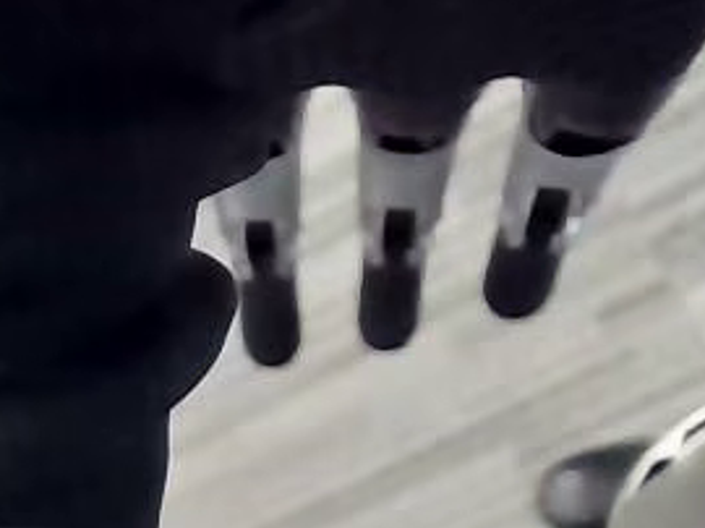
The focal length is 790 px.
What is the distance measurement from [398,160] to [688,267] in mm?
479

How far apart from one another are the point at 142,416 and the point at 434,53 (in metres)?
0.045

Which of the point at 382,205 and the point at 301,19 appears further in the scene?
the point at 382,205

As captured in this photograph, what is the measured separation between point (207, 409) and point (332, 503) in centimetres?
13.3

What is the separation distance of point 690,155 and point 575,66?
0.546m

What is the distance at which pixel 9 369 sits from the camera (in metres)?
0.055

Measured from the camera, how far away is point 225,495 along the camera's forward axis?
618 millimetres

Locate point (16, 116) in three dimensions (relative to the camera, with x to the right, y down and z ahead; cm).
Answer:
(-1.8, -0.8, 4.5)

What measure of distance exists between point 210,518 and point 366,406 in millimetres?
159

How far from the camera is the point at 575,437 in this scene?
560mm

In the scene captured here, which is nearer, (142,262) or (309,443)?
(142,262)

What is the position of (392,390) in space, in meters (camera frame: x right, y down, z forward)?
(0.031, 0.097, 0.605)

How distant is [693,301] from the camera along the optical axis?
1.864 feet

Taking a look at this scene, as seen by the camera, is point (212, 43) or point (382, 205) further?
point (382, 205)

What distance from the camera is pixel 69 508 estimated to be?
0.218 feet

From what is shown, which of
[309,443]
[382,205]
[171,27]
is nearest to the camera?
[171,27]

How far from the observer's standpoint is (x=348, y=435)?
1.985 ft

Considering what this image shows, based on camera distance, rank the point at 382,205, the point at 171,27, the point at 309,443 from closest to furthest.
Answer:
the point at 171,27
the point at 382,205
the point at 309,443

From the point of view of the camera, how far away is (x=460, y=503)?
56.7 cm

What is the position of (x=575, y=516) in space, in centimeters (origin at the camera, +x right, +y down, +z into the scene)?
(15.4, 17.2, 52.9)

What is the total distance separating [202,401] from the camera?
25.43 inches

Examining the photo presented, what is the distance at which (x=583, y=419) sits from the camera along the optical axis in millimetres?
563
